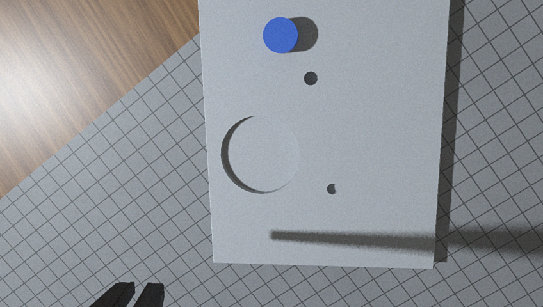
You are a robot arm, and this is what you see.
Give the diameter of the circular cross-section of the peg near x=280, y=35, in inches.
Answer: 0.5 inches.
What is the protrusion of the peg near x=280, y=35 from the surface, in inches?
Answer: 0.3 inches.
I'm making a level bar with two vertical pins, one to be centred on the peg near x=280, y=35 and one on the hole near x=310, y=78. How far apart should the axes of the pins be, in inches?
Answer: 0.8 inches.
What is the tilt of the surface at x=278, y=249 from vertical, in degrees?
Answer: 90°.
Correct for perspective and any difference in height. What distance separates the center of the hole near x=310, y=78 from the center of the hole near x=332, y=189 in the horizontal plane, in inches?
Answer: 1.9 inches.
